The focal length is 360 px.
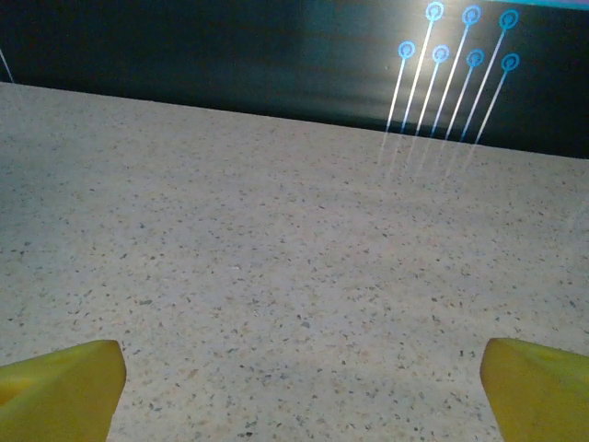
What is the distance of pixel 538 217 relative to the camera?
322mm

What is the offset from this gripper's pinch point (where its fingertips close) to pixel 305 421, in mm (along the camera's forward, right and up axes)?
(87, 3, -64)

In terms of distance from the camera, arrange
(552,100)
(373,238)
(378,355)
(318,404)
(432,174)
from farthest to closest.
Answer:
(552,100) → (432,174) → (373,238) → (378,355) → (318,404)

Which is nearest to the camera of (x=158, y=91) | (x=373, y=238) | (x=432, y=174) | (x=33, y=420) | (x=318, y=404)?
(x=33, y=420)

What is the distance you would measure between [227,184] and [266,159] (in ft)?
0.184

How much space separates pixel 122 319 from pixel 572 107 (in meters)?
0.492

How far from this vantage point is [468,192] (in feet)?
1.124

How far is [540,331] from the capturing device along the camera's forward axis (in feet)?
0.755

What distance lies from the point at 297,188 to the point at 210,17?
23.0cm

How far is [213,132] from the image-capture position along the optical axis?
15.65 inches

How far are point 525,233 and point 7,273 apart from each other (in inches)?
15.41

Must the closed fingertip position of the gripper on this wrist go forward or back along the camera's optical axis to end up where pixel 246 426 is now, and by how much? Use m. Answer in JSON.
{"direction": "forward", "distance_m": 0.083}

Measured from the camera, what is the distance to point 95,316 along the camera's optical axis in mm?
215

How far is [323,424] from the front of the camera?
179 mm

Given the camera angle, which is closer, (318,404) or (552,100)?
(318,404)

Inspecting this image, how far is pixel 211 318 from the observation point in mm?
220

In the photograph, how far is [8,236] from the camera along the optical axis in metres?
0.260

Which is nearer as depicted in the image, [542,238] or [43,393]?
[43,393]

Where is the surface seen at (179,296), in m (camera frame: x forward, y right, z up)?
(0.231, -0.075, -0.046)

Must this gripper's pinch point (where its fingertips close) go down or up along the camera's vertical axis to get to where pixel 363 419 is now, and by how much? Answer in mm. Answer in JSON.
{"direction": "down", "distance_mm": 65}

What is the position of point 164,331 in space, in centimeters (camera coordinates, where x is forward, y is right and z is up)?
(21.1, -7.7, -6.2)

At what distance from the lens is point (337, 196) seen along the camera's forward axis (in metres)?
0.324

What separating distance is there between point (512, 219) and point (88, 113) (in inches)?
18.00

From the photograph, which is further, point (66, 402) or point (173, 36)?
point (173, 36)

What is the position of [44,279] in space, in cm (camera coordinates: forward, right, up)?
(23.4, -16.5, -3.6)

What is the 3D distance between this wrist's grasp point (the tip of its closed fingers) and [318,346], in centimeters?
12.4

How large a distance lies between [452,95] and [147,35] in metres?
0.361
